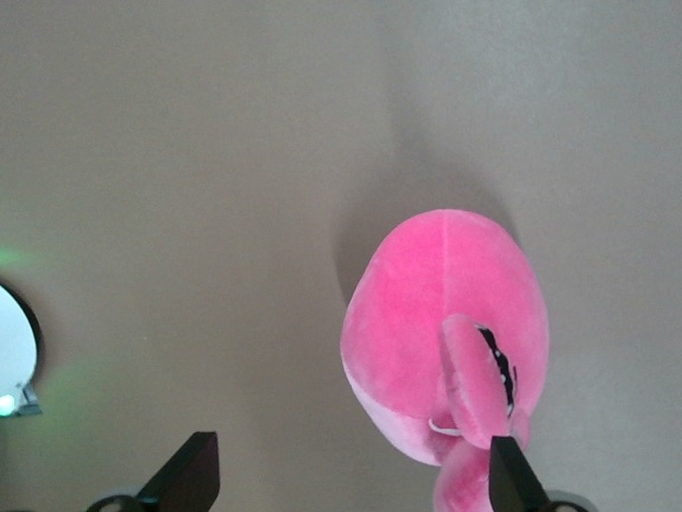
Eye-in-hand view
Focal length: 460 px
Prompt: Given the gripper's current pointing direction, how far ahead of the fingertips is the pink toy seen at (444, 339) (cm)?
Response: 5.5 cm

Prompt: Horizontal alignment with the pink toy requires moving which way, left or right?
Response: right

